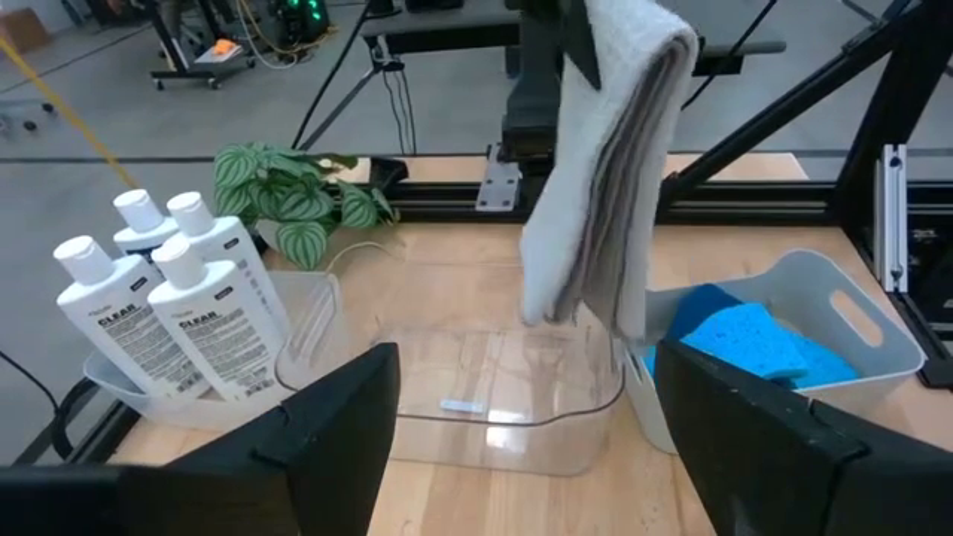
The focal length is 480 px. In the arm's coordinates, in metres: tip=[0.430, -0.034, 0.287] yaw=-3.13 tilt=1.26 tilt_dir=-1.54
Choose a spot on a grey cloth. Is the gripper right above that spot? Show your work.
Grey cloth: at (605, 164)
Spot straight below the gripper: below the image
Offset right in the image ≈ 0.052 m
Offset up in the image ≈ 0.150 m
Image right, in the arm's axes = (cos(yaw), sin(yaw)) = (cos(-3.13), sin(-3.13)) = (-1.000, -0.012)
Image up, in the arm's axes = (-sin(yaw), cos(yaw)) = (0.012, -1.000)
Move = offset right × image right + offset up × image up = 0.052 × (-1.000, -0.012) + 0.150 × (0.012, -1.000) = (-0.050, -0.151) m
Target = tip + move = (0.430, -0.034) + (-0.050, -0.151) = (0.380, -0.185) m
Distance to move = √((-0.050)² + (-0.151)²) = 0.159 m
Lined up (within 0.02 m)? 0.159 ≥ 0.02, so no
